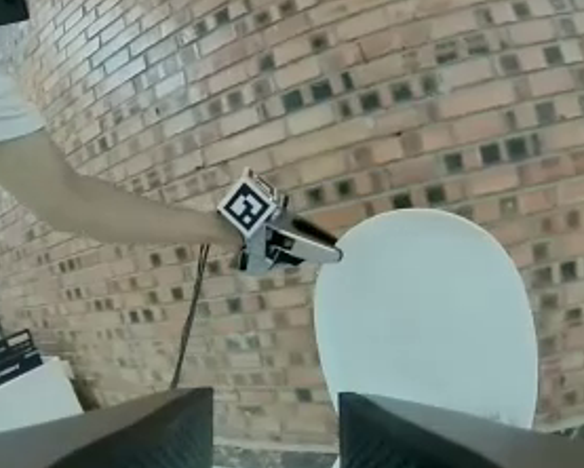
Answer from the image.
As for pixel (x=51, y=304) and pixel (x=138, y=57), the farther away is pixel (x=51, y=304).
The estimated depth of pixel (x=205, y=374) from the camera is 38.6 inches.
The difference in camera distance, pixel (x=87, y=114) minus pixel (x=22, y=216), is -8.9 inches.
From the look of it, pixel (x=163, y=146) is 34.7 inches from the camera.
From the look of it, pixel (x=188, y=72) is 32.2 inches from the camera.
